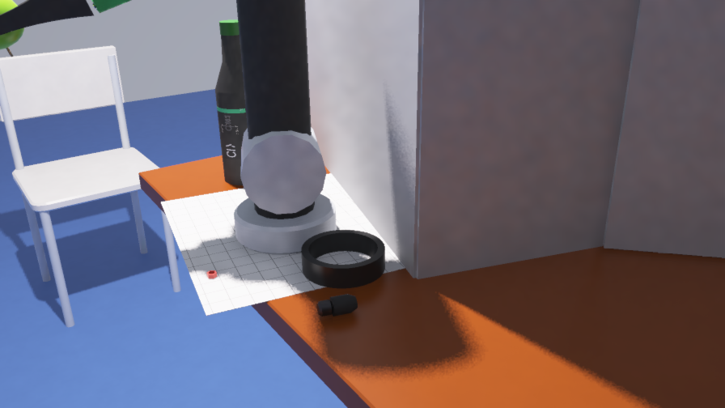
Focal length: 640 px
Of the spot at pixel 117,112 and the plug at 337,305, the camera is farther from the spot at pixel 117,112.
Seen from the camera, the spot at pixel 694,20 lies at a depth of 62.7 centimeters.
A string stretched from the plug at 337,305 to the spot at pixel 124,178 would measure 177.5 centimeters.
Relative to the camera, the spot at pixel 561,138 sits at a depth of 67.4 centimeters.
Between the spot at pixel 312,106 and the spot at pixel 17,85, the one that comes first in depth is the spot at pixel 312,106.
